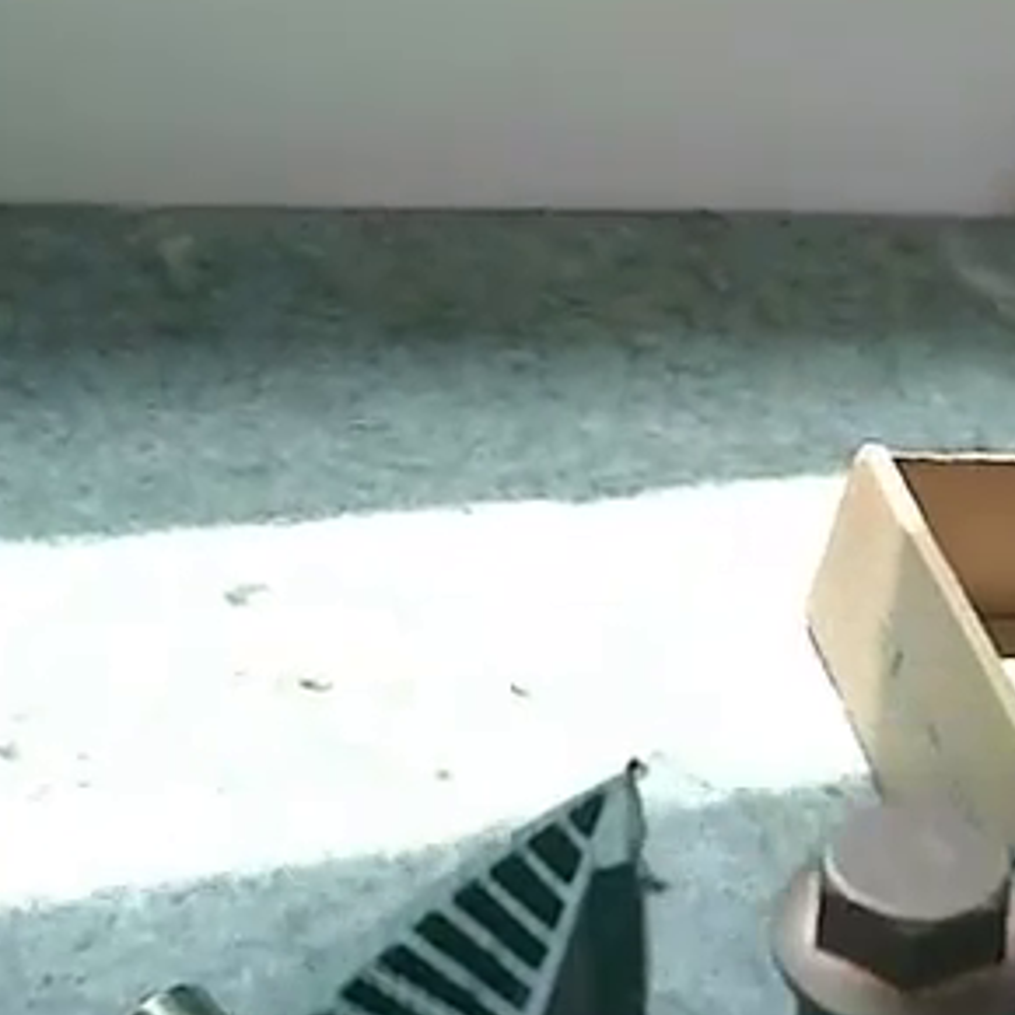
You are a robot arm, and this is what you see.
Planning a pinch grasp on the bolt at (911, 880): how wide is it?
A) 2.7 centimetres
B) 1.4 centimetres
=> B
distance camera the bolt at (911, 880)
A) 1.4 centimetres
B) 11.7 centimetres
C) 2.8 centimetres
D) 5.7 centimetres
=> B
